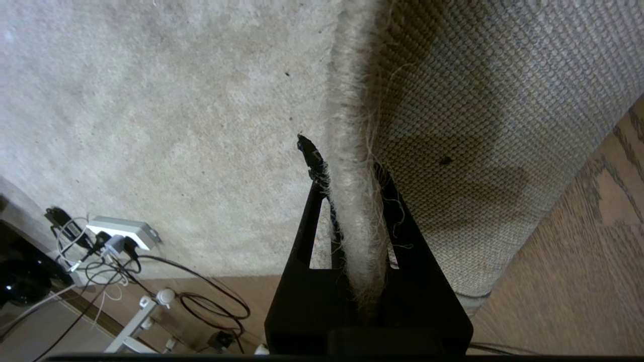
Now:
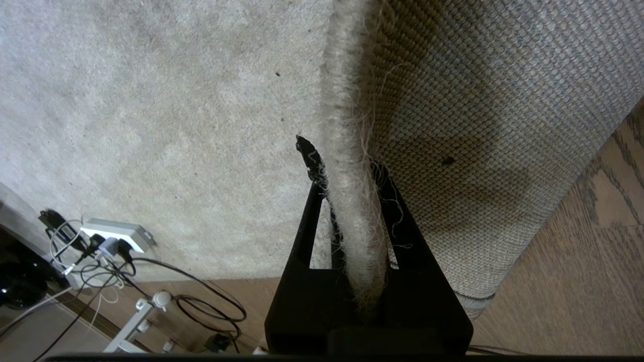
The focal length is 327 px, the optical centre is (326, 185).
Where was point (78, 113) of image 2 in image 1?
[87, 111]
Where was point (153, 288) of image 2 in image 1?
[157, 285]
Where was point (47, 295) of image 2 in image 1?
[51, 293]
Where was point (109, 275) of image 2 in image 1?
[114, 273]
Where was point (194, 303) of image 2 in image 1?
[198, 301]
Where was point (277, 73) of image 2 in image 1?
[287, 73]
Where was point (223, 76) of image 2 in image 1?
[232, 75]
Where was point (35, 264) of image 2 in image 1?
[39, 261]
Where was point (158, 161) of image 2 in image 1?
[165, 159]
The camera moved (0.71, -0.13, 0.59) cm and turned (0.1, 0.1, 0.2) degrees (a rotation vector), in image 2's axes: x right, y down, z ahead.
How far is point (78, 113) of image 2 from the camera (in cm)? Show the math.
In image 1: (87, 111)
Lens distortion: small
With the camera's turn undone = (87, 111) rotated by (-0.1, -0.1, -0.2) degrees = (86, 112)
Shift in x = 86 − 78 = 8 px, too small to triangulate
Depth by eye ≈ 47.0 cm
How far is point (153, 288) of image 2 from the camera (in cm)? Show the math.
In image 1: (157, 285)
Lens distortion: small
With the camera's turn undone = (157, 285) rotated by (-0.1, -0.1, -0.2) degrees = (157, 286)
Shift in x = 157 − 153 = 4 px, too small to triangulate
Depth by eye ≈ 89.1 cm
